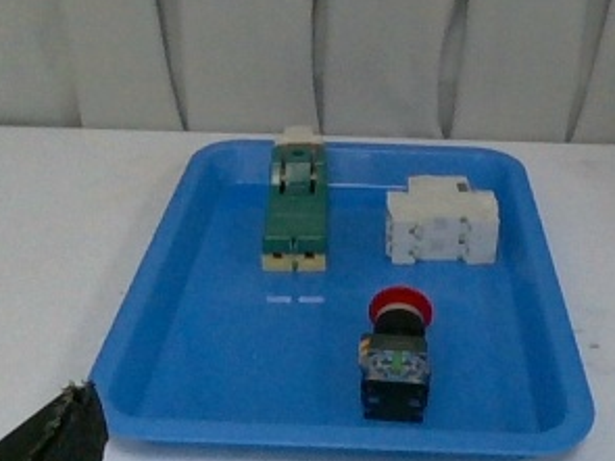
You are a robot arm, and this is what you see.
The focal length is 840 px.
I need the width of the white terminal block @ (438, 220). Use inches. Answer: 3.1 inches.
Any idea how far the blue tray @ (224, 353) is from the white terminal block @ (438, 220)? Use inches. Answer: 6.9 inches.
